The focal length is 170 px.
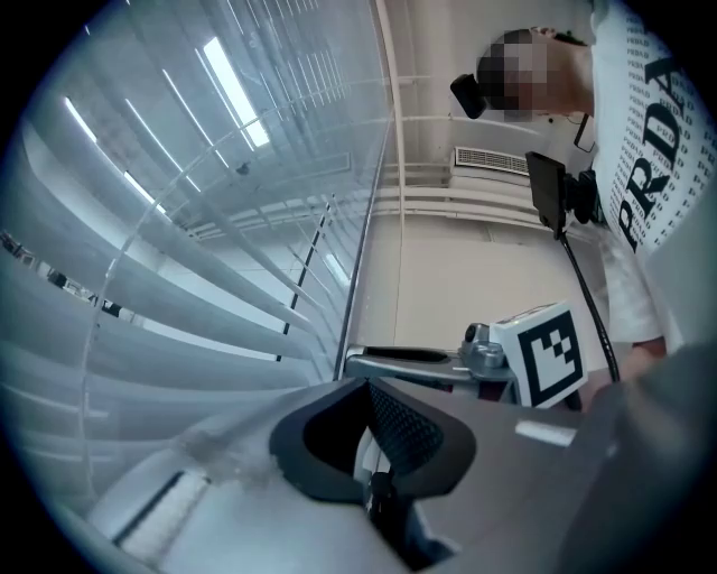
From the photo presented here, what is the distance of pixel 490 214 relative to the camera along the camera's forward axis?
1.496 meters

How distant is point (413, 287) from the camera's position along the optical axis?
1574 mm

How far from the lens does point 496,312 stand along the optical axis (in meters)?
1.380

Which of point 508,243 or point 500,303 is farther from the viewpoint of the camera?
point 508,243

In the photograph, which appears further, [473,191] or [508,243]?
[508,243]

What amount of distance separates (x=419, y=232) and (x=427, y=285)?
0.675 metres

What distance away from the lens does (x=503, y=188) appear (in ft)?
4.314

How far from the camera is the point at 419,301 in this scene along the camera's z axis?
4.969ft

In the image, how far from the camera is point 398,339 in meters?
1.399

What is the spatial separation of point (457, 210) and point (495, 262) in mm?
741

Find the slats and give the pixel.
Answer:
(169, 307)

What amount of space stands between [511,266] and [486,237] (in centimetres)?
46.4

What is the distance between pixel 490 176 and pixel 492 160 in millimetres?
170

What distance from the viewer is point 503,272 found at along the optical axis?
154.1 cm

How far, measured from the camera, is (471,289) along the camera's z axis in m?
1.505

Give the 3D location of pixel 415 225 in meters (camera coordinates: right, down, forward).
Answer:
(0.639, -0.736, 1.894)

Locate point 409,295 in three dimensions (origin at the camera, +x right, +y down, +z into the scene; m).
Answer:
(0.451, 0.072, 1.547)
